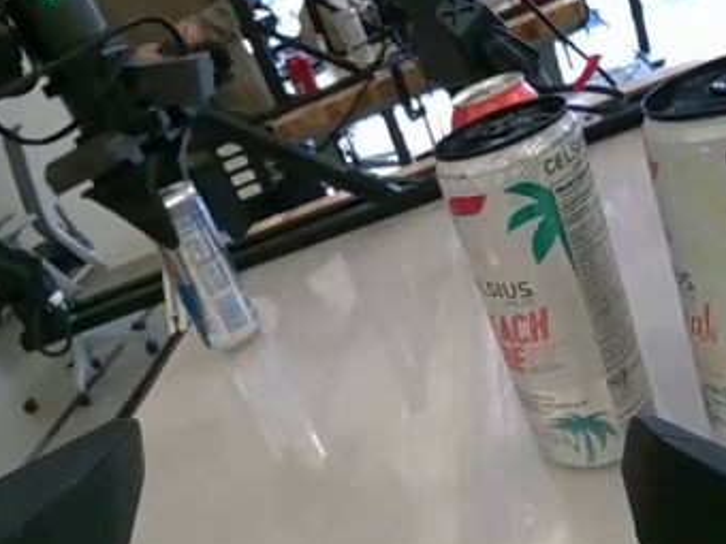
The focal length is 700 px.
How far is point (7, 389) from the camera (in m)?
3.103
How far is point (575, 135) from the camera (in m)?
0.258
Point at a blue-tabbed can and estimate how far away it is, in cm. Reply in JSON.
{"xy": [197, 265], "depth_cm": 58.5}
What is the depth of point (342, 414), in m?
0.467
